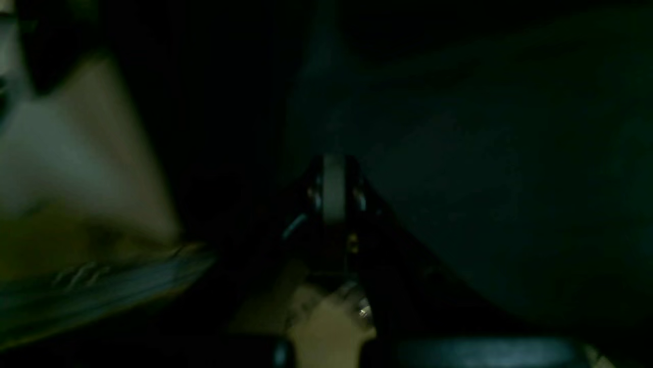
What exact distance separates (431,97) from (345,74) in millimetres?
79

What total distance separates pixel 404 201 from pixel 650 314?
18.4cm

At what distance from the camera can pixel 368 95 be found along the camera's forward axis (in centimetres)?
25.0

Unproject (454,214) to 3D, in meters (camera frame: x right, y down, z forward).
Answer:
(0.100, 0.022, 0.227)

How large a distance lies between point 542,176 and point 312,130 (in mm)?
192

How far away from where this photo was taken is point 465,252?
0.733ft

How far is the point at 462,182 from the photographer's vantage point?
226mm

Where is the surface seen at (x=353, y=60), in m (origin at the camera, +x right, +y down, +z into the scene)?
(0.019, -0.113, 0.248)

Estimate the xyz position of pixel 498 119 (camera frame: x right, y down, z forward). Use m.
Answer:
(0.132, -0.054, 0.219)

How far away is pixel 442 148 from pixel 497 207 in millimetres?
63

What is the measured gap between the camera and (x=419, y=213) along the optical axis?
23.5 cm

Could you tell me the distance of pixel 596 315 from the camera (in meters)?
0.197

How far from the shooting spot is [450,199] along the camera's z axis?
228 millimetres

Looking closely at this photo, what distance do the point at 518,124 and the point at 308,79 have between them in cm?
18.0

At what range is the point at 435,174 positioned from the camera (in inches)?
9.12

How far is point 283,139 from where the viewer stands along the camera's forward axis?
265 mm

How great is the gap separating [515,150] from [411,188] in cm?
8.3

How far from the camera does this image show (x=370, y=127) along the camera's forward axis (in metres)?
0.249
